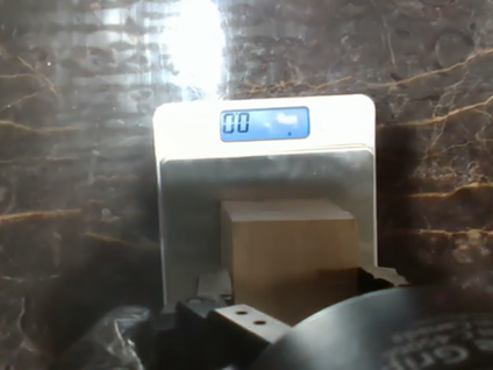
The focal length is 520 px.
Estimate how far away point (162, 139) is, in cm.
24.8
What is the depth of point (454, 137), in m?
0.265
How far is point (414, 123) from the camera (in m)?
0.263
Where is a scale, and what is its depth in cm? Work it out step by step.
Position in the image: (278, 148)
Edges: (158, 204), (375, 191)
Size in pixels = √((375 − 158)² + (204 − 191)²) = 217 px
Real size ≈ 10.6 cm
Distance from the camera = focal length × real size ÷ size in pixels = 520 × 10.6 ÷ 217 = 25.4 cm
